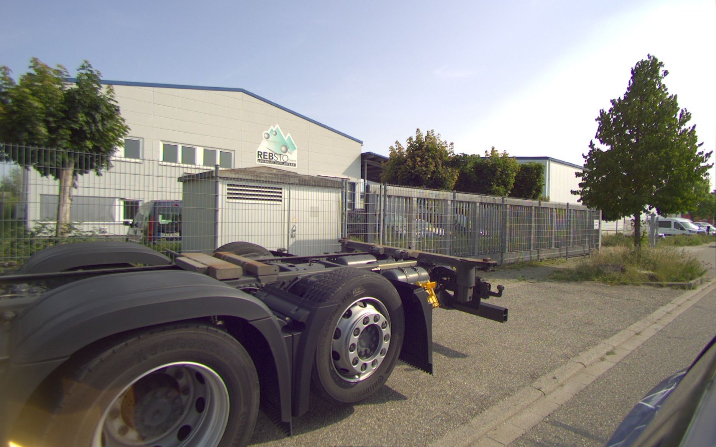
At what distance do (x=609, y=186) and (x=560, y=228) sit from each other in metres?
3.45

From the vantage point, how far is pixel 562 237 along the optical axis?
14306 millimetres

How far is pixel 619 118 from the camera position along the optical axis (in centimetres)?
1092

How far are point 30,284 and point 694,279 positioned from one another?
12.5 metres

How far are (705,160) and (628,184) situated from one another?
1.74 m

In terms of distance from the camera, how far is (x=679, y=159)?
9502 millimetres

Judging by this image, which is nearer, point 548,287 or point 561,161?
point 548,287

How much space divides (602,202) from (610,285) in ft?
12.3

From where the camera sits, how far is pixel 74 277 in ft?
9.07

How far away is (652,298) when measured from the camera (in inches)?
288

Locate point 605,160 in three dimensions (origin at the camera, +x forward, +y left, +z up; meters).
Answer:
(10.89, -7.42, 1.67)

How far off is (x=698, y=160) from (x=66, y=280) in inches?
518

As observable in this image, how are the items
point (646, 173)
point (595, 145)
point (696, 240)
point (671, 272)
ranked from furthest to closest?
point (696, 240) → point (595, 145) → point (646, 173) → point (671, 272)

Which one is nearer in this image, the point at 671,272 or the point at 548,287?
the point at 548,287

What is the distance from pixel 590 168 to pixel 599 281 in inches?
175

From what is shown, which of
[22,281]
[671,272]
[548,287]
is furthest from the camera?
[671,272]

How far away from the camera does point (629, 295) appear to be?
24.4 feet

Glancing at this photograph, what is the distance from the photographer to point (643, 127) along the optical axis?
10214 mm

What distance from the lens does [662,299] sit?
7279 millimetres

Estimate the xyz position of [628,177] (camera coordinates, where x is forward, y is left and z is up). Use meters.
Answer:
(10.77, -7.99, 1.18)

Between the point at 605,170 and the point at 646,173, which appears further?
the point at 605,170

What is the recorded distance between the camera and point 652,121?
10260mm

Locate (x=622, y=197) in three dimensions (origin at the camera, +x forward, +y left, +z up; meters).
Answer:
(10.80, -7.85, 0.59)
